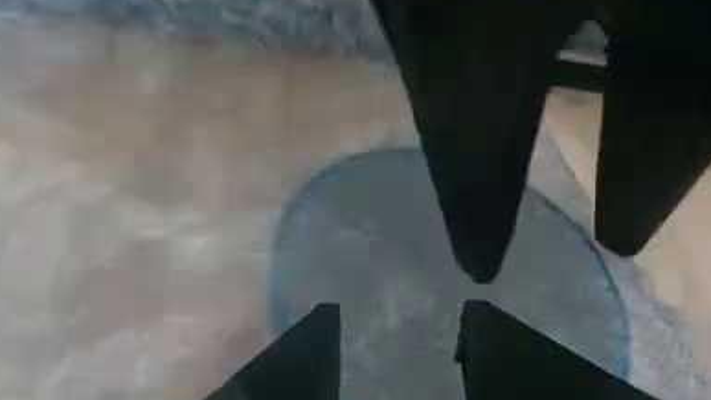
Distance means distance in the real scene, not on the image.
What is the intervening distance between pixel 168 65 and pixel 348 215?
22.5 cm

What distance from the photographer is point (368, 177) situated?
0.16 metres

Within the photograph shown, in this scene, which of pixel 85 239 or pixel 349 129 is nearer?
pixel 85 239

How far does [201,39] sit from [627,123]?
0.889 ft

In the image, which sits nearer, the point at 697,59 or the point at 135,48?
the point at 697,59

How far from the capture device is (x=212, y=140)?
301 millimetres

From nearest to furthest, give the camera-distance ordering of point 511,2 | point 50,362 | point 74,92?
point 511,2
point 50,362
point 74,92

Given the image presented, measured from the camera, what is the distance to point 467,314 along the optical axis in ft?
0.33

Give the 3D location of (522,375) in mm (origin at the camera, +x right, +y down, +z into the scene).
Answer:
(22, 23, 77)

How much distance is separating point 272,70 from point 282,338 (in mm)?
282

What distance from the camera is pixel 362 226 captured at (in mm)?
148

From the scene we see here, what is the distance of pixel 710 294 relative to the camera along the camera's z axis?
30.6 cm

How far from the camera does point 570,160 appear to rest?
350 millimetres

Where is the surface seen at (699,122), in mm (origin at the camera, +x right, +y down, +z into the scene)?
(76, -17, 133)

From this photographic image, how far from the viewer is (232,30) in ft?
1.18

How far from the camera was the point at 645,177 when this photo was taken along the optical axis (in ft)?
0.47

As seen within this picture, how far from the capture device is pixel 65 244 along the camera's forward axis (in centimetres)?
24.3

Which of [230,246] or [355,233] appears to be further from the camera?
[230,246]

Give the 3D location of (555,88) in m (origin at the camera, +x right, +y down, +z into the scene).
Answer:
(0.131, -0.073, 0.396)

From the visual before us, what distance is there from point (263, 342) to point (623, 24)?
0.17 m

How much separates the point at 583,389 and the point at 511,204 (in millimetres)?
59

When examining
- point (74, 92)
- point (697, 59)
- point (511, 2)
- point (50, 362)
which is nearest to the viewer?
point (511, 2)
